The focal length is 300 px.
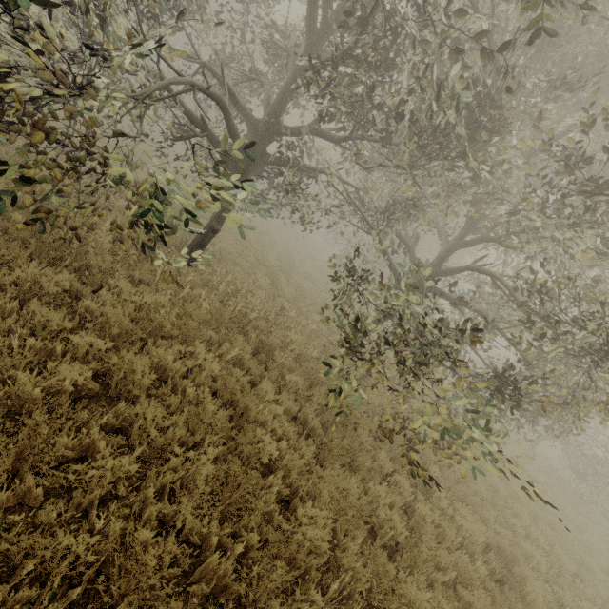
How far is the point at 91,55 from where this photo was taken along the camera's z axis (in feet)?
8.30

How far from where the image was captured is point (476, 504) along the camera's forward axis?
23.3 ft

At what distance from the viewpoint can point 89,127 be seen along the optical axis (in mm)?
3432

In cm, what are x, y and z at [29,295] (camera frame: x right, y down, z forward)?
(-387, -13, 428)

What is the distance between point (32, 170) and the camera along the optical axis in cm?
307

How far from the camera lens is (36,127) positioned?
112 inches

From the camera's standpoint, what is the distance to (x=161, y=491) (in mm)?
3369

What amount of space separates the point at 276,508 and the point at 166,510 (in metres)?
1.40

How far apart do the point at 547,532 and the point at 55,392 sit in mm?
12347

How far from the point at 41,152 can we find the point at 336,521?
19.1 feet

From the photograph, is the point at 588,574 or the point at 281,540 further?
the point at 588,574

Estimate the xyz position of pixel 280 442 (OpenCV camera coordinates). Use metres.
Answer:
(-0.40, 2.25, 4.97)

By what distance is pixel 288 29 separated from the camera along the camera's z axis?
9.31 metres

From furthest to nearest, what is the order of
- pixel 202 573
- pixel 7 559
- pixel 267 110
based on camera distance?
pixel 267 110
pixel 202 573
pixel 7 559

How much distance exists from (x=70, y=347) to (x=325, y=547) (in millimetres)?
4116

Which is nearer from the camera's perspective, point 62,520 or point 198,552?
point 62,520

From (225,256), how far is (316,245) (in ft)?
93.3

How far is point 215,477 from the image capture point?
3.63 m

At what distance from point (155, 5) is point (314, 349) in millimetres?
7342

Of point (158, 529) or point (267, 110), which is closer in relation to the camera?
point (158, 529)

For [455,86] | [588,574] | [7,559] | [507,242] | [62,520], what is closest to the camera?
[7,559]

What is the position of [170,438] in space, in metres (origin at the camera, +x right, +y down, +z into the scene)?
(-1.68, 1.68, 3.82)

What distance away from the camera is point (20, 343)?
3.63 m
